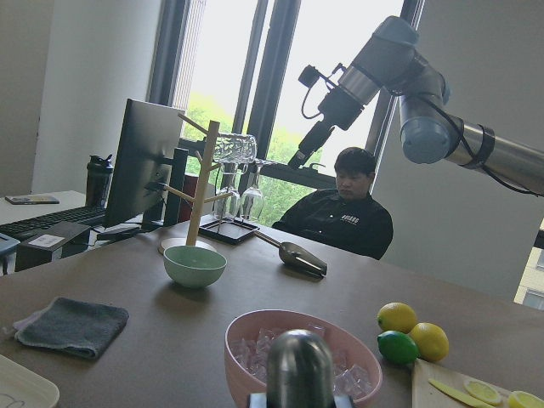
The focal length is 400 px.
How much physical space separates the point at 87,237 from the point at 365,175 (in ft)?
4.440

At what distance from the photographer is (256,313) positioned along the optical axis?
56.6 centimetres

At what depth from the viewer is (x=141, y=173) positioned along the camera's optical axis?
109.0 cm

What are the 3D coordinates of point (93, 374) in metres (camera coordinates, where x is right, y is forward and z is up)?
(-0.229, 0.504, -0.215)

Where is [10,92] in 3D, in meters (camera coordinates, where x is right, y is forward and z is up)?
(-1.395, 2.096, 0.608)

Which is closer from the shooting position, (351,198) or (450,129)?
(450,129)

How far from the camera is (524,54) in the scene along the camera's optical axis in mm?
2005

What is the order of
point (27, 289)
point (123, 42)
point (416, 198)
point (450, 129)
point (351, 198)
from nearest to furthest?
point (27, 289) < point (450, 129) < point (351, 198) < point (416, 198) < point (123, 42)

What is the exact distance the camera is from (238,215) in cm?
138.8

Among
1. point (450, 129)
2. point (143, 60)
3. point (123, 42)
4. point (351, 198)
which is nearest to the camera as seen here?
point (450, 129)

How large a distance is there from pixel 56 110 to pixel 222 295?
1921mm

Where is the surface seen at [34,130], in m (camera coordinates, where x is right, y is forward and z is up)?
(-1.278, 2.117, 0.407)

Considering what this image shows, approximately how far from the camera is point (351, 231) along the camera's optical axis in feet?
6.332

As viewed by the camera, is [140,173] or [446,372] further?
[140,173]

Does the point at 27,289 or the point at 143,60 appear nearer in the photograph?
the point at 27,289

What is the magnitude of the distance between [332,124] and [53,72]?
76.28 inches

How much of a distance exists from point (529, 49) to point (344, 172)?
112.5 cm

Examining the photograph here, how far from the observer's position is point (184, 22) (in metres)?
3.006

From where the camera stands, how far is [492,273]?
2.187 m

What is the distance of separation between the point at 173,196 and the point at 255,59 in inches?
23.78

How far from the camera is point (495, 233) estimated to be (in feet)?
7.091

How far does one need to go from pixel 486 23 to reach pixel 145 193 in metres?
1.944

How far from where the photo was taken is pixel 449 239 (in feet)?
7.317
